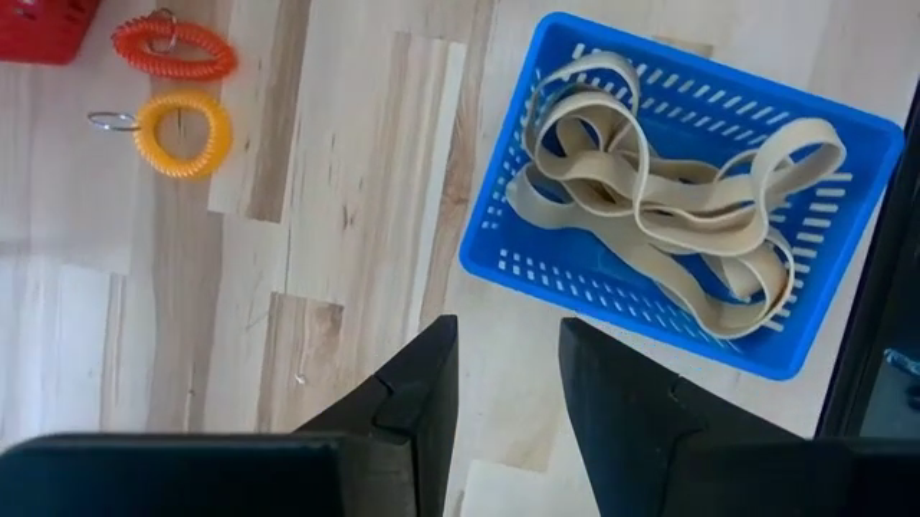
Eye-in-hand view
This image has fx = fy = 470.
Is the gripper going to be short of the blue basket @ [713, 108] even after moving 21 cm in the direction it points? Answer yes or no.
No.

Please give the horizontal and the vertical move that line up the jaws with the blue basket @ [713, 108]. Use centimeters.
Right: 10.3 cm, up: 4.9 cm.

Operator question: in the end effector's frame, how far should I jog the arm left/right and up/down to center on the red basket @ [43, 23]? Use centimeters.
Left: 22.4 cm, up: 8.9 cm.

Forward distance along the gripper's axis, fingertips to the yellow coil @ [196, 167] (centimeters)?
16.4 cm.

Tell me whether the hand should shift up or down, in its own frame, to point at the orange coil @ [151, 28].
Up.

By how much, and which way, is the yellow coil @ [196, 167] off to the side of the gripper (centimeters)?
Left: 16.0 cm.

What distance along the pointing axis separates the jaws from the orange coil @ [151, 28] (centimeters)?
18.0 cm.

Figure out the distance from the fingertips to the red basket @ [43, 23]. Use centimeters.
29.2 cm.

